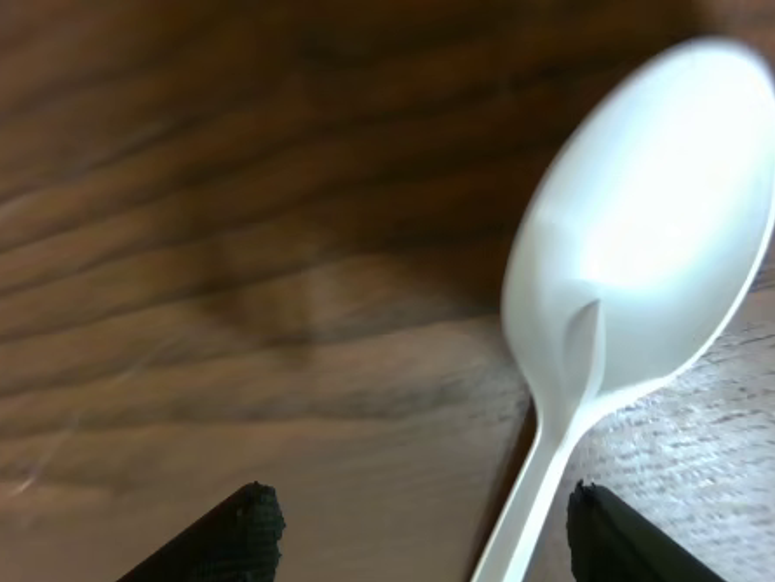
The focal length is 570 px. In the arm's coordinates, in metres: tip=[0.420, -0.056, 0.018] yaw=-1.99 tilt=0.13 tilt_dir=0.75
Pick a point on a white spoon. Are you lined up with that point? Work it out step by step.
White spoon: pixel (646, 227)
Where the gripper would land: (427, 420)
Error right in the picture: about 0.037 m
Error up in the picture: about 0.045 m
Picture right, in the arm's axes = (cos(yaw), sin(yaw)) = (cos(-1.99), sin(-1.99)) = (-0.407, -0.913)
Picture up, in the arm's axes = (-sin(yaw), cos(yaw)) = (0.913, -0.407)
Move = error right * picture right + error up * picture up = 0.037 * (-0.407, -0.913) + 0.045 * (0.913, -0.407) = (0.026, -0.052) m
New position = tip + move = (0.420, -0.056) + (0.026, -0.052) = (0.446, -0.108) m
Length of the move = sqrt(0.026^2 + (-0.052)^2) = 0.058 m
Lined up (within 0.02 m)? 0.058 >= 0.02, so no
